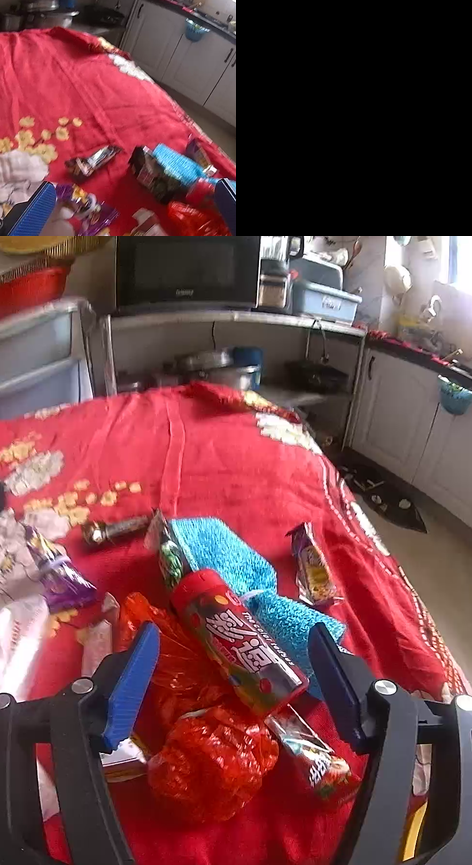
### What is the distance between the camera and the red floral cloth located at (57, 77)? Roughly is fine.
38cm

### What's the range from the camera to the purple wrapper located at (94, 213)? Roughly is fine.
18cm

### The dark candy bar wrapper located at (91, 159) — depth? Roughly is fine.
25cm

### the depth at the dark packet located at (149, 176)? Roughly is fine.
24cm

